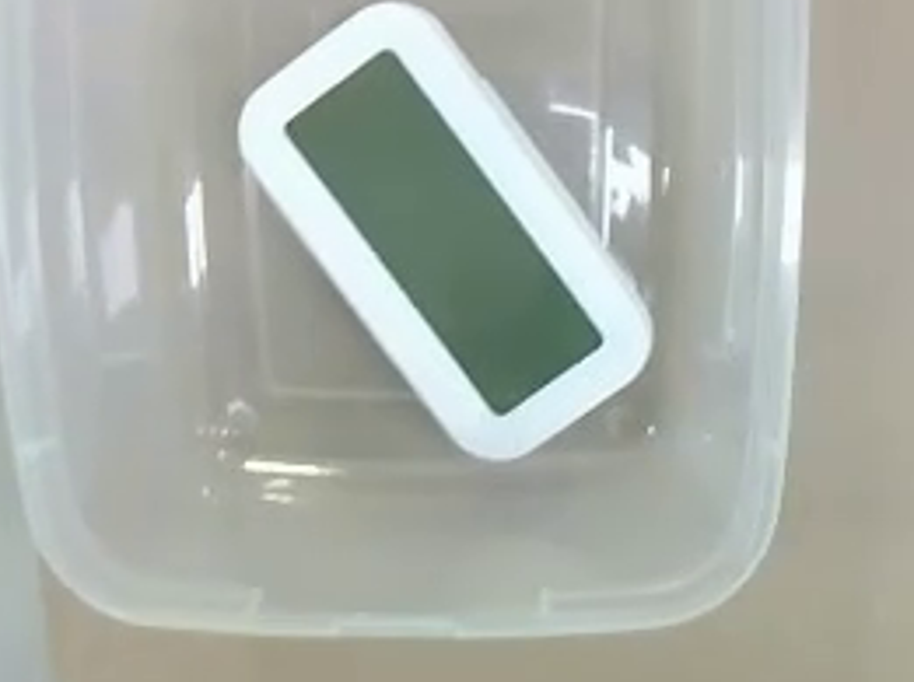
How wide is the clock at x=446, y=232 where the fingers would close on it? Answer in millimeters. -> about 72 mm
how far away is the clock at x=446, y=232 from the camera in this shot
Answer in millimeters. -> about 364 mm
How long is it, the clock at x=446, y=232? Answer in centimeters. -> about 13.7 cm
